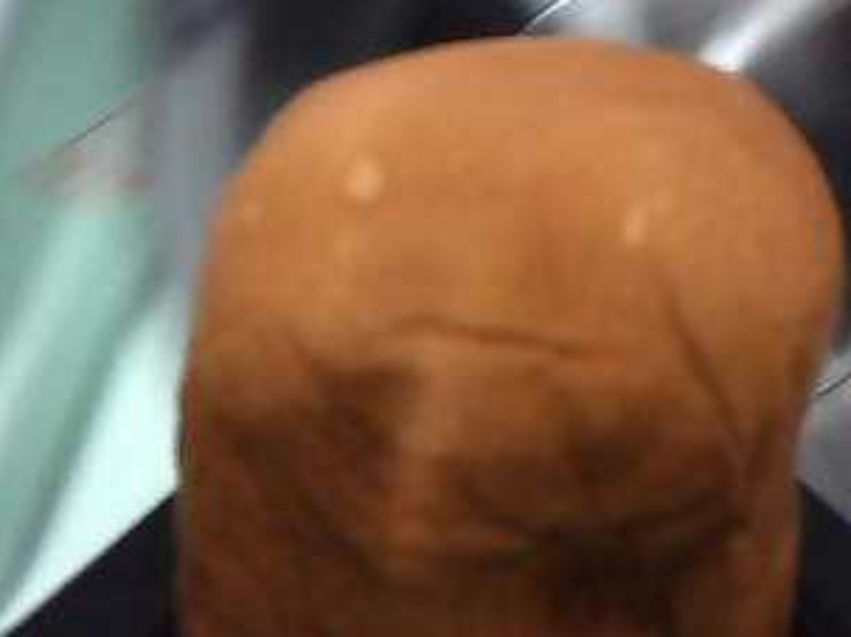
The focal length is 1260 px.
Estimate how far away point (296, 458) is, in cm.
7.9
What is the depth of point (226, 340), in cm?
8.5
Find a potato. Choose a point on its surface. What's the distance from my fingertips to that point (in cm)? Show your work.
Where the fingertips would meet: pixel (479, 473), depth ≈ 12.3 cm
Potato: pixel (504, 430), depth ≈ 7.6 cm
Forward = object depth - fingertip depth = 7.6 - 12.3 = -4.7 cm
Right of the fingertips ≈ 0.1 cm
Down from the fingertips ≈ -1.4 cm
Straight-line distance = √(forward² + right² + down²) = √((-4.7)² + 0.1² + (-1.4)²) = 4.9 cm
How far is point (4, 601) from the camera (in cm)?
25.6
